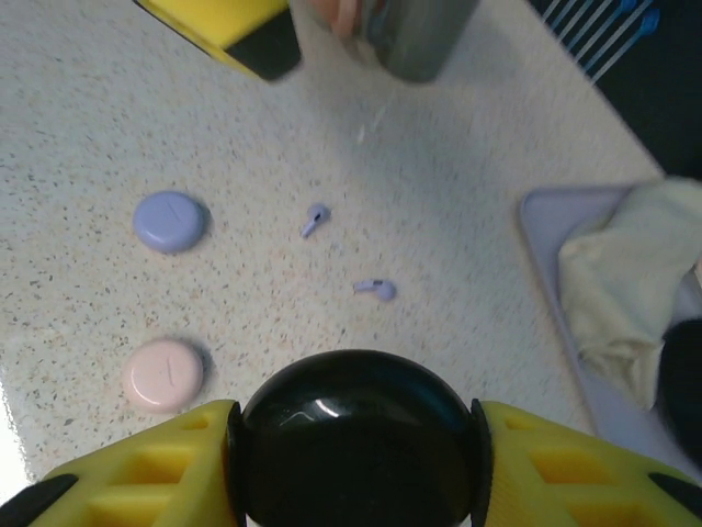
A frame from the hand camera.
Which is more close to camera, the spot at (x=362, y=83) or the black case @ (x=357, y=439)? Return JSON.
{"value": "black case @ (x=357, y=439)"}
Please tell me the depth of the spot at (x=488, y=177) as seen from the camera. Answer in cm. Return JSON.
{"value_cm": 44}
How far does the camera sit from the spot at (x=550, y=22)? Answer in cm. Return JSON.
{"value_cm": 56}
Need to know the nearer one: the spot at (x=653, y=249) or the spot at (x=42, y=103). Return JSON.
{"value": "spot at (x=42, y=103)"}
The spot at (x=51, y=245) is how far from the camera? Answer in cm. Return JSON.
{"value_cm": 31}
How far away does the spot at (x=554, y=203) sit from the point where this was shot? Answer in cm. Return JSON.
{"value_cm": 44}
how far away is the spot at (x=550, y=22) from the black case @ (x=357, y=439)
Answer in cm. Return JSON.
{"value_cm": 66}
